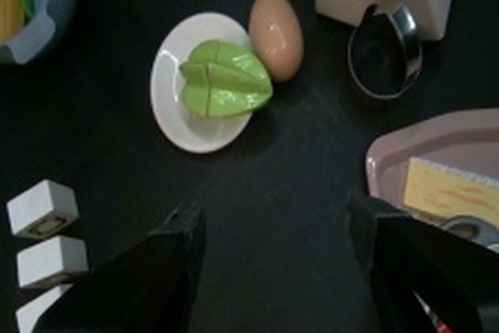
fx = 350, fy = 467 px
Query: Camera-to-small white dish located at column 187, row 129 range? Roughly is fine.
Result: 296 mm
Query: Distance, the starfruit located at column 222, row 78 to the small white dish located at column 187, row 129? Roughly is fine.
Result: 53 mm
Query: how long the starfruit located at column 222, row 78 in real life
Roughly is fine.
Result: 66 mm
